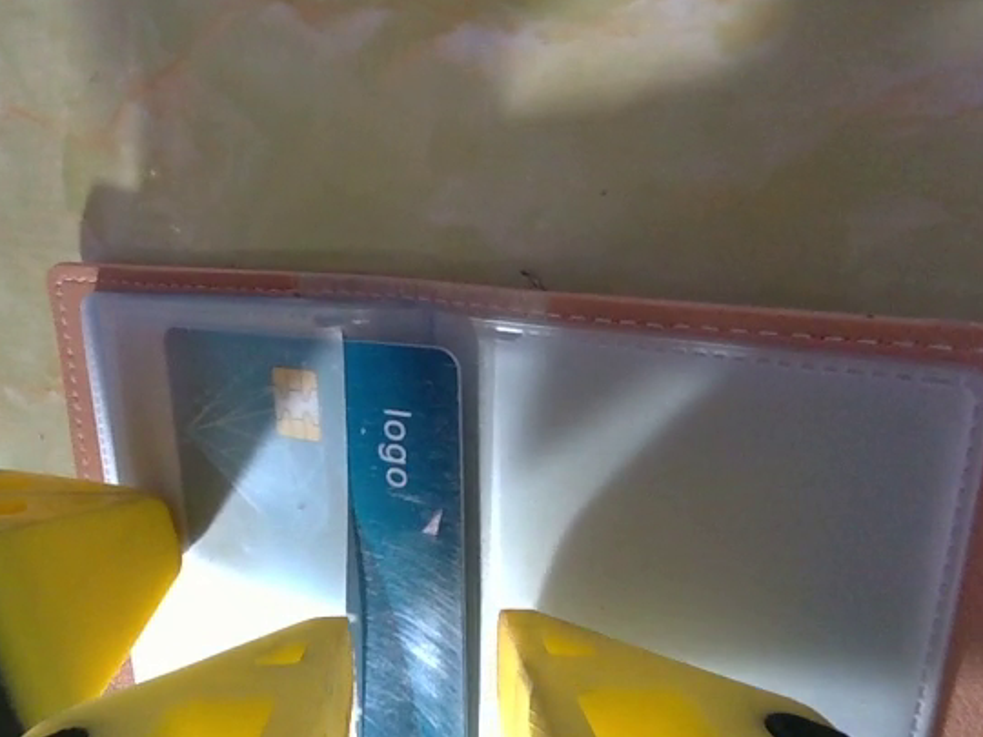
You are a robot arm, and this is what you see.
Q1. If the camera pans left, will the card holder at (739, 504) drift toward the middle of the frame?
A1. No.

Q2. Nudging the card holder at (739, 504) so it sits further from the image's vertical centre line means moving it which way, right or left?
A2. Right.

